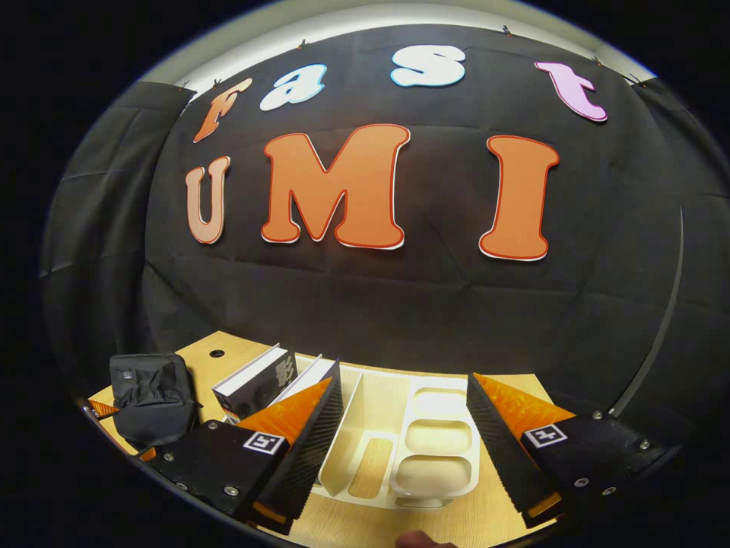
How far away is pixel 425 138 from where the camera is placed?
1.342ft

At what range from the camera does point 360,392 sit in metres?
0.36

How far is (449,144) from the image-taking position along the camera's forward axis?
1.307ft

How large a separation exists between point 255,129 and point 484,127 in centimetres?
58.6

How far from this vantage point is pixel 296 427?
8.8 cm

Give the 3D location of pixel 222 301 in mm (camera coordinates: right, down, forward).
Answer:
(-492, 102, 729)

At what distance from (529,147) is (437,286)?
0.40 metres

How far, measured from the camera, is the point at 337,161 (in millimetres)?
473

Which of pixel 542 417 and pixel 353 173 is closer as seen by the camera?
pixel 542 417

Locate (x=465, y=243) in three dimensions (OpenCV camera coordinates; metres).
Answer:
(0.200, -0.072, 0.455)

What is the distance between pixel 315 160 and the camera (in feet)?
1.60

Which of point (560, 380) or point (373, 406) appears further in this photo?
point (560, 380)

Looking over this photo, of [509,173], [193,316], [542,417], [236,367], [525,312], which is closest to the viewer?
[542,417]

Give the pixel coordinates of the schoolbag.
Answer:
(150, 388)

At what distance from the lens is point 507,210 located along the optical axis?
1.326 feet

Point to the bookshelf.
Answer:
(393, 449)

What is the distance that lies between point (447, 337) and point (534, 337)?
23.1 centimetres

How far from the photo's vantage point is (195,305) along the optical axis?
78.7cm

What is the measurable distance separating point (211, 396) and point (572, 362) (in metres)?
0.97

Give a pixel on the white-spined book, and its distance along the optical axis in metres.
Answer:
(256, 377), 0.265 metres
